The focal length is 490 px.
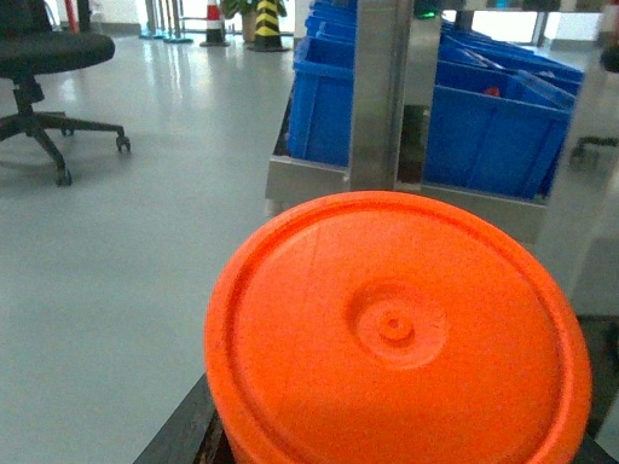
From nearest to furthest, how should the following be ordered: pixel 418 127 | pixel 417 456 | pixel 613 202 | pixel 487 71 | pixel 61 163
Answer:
pixel 417 456 → pixel 613 202 → pixel 418 127 → pixel 487 71 → pixel 61 163

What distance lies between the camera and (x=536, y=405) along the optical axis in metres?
0.06

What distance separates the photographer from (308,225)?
0.07m

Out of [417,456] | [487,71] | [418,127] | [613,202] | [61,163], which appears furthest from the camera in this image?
[61,163]

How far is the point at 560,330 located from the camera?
0.214ft

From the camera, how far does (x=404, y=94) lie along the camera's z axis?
25.27 inches

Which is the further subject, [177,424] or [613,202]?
[613,202]

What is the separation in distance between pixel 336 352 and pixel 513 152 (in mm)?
848

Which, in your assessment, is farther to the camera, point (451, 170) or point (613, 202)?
point (451, 170)

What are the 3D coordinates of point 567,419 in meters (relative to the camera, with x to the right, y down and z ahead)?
(0.033, 0.024, 0.061)

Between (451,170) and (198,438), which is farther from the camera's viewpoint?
(451,170)

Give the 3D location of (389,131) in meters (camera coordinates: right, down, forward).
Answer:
(0.116, -0.147, 0.718)

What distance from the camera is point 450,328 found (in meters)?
0.07

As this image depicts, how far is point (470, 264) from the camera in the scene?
0.07m

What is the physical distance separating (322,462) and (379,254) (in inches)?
1.11

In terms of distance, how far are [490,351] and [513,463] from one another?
0.56 inches

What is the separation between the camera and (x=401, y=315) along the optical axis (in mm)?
65

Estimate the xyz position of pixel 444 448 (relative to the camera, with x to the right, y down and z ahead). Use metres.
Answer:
(0.017, 0.027, 0.060)

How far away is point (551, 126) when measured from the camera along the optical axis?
80.1 centimetres

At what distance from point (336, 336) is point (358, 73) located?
665 mm

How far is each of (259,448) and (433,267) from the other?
3.3 cm

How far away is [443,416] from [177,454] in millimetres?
37

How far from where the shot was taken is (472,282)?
0.219 ft
